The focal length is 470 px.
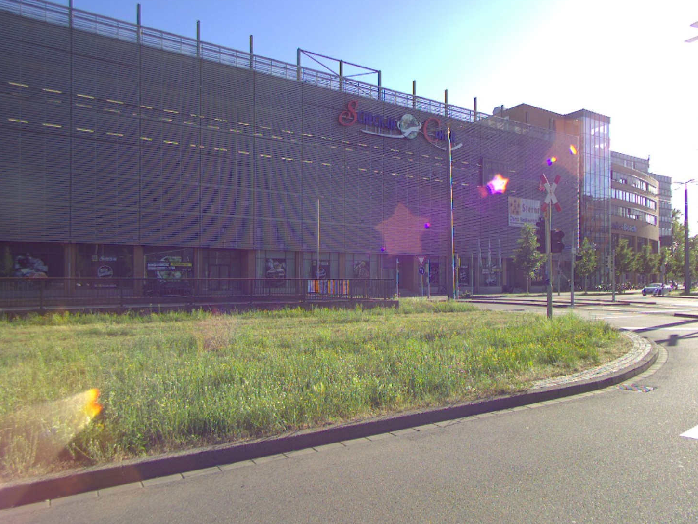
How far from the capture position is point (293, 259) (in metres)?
50.1

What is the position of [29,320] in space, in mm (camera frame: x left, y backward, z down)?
(9841, -14255, 1736)

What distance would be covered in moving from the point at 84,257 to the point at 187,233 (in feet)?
29.1

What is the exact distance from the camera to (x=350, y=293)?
26.1 meters

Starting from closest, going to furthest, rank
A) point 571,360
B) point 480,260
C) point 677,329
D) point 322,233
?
1. point 571,360
2. point 677,329
3. point 322,233
4. point 480,260

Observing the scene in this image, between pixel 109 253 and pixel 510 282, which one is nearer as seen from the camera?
pixel 109 253

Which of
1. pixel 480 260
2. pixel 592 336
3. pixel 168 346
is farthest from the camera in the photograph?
pixel 480 260

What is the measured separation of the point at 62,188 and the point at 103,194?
3.07m

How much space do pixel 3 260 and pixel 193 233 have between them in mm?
15030

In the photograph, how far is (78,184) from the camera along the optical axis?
3898cm

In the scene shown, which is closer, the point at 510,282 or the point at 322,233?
the point at 322,233

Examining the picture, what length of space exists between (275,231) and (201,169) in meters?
9.29

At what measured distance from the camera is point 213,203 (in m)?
45.6

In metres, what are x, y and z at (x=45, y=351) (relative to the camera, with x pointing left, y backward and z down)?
(5.30, -8.08, 1.50)

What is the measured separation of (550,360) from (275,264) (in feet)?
138

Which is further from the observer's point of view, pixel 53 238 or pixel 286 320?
pixel 53 238

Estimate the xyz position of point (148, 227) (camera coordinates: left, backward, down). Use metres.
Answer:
(18.01, -42.02, -2.96)

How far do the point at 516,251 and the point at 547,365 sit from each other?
5160cm

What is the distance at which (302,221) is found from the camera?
50200mm

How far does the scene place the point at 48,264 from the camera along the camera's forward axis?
126 ft

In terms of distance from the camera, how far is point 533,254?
183 ft

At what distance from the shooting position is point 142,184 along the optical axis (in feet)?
137

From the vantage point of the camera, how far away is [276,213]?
4861 cm
